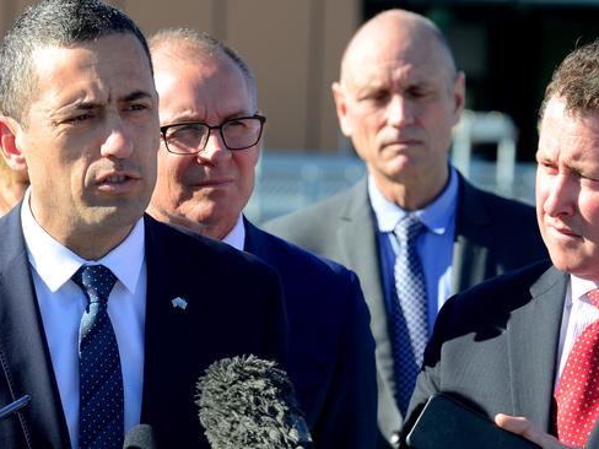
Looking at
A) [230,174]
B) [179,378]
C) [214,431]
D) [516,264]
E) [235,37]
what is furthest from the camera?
[235,37]

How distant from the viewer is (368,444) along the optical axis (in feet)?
23.5

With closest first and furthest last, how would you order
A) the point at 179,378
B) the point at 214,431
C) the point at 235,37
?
the point at 214,431 → the point at 179,378 → the point at 235,37

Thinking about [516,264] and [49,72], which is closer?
[49,72]

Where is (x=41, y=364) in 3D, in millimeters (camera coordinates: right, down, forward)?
(-541, 295, 5647)

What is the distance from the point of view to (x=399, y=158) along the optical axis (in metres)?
10.7

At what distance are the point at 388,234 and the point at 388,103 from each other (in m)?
0.57

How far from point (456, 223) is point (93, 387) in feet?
16.4

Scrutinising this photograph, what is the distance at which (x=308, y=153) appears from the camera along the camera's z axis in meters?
33.0

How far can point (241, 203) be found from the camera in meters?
8.13

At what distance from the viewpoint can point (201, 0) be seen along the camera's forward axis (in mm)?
31881

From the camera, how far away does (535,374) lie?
6.42 meters

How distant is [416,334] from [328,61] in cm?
2279

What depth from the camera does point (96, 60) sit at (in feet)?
19.6

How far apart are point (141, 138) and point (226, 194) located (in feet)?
6.69

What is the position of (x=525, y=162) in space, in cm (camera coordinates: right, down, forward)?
(291, -80, 3461)

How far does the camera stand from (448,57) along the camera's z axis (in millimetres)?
11286

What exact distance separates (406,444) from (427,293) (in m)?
4.44

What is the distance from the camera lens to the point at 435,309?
33.5 ft

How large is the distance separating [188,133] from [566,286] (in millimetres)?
1762

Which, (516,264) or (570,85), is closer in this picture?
(570,85)

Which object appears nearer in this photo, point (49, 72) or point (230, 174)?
point (49, 72)

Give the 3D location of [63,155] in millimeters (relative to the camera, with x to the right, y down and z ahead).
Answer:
(-526, -154, 5995)
